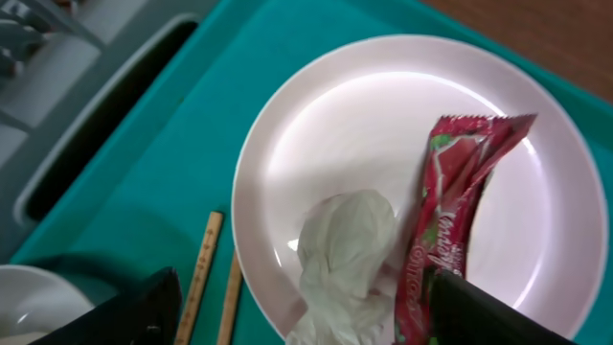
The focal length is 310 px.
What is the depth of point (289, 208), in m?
0.17
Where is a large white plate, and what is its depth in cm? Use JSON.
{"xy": [354, 125], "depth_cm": 17.6}
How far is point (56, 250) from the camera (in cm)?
18.5
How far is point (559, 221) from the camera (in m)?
0.16
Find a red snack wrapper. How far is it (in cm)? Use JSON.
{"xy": [450, 211], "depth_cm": 14.3}
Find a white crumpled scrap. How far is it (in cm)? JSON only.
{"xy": [350, 243], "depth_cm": 14.2}
